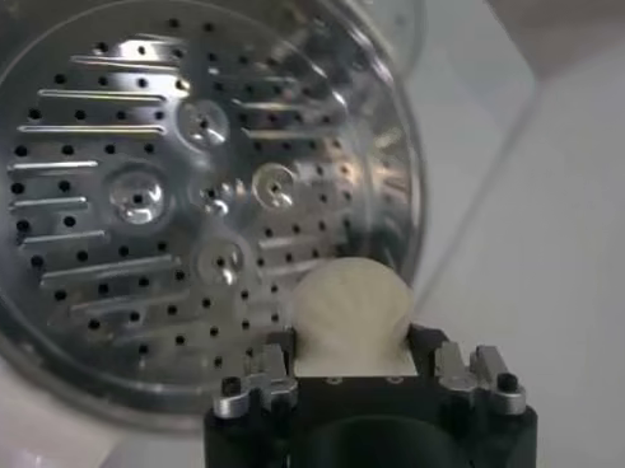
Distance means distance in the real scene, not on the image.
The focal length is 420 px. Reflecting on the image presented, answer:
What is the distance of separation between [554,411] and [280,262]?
466mm

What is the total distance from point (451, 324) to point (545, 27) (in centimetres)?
57.9

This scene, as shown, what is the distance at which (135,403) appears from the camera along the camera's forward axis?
26.5 centimetres

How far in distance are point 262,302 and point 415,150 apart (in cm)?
16.8

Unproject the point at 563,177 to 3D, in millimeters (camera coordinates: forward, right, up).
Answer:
(559, 345, 78)

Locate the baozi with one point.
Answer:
(351, 316)

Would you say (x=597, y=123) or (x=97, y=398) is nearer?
(x=97, y=398)

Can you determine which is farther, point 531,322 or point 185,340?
point 531,322

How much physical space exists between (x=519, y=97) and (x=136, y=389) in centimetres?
66.6

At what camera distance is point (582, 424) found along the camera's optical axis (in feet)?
1.884

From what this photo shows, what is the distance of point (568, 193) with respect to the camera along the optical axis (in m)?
0.553

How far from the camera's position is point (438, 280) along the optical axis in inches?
21.58

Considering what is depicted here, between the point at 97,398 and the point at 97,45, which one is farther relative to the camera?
the point at 97,45

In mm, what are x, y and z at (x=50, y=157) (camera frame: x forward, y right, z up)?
(275, -165, 49)

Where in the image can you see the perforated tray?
(167,204)

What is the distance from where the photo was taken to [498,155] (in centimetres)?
62.4

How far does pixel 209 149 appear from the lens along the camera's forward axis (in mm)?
321

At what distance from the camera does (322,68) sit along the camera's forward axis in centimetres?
35.4

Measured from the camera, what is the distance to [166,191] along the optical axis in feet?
1.008
